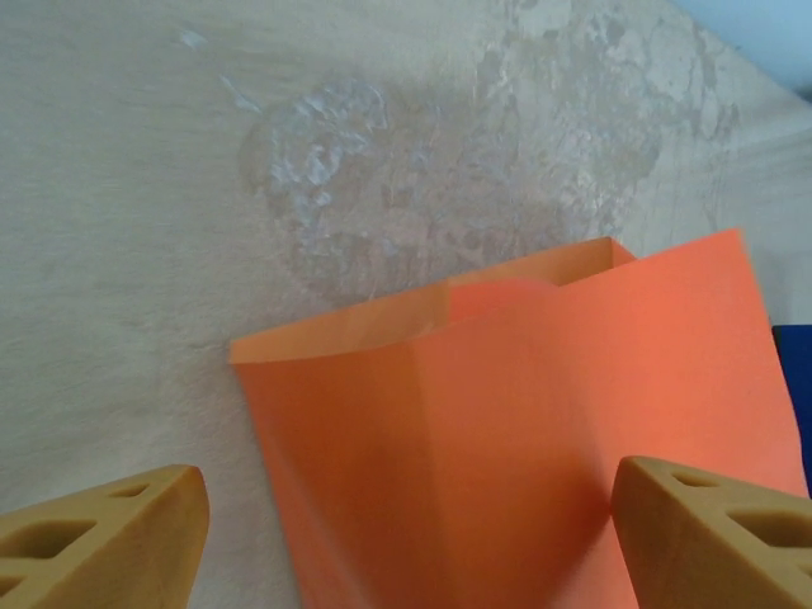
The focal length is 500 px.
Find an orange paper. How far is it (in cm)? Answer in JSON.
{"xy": [447, 425], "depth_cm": 7.7}
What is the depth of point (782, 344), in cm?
35.5
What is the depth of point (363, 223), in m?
0.152
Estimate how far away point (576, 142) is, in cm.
22.9
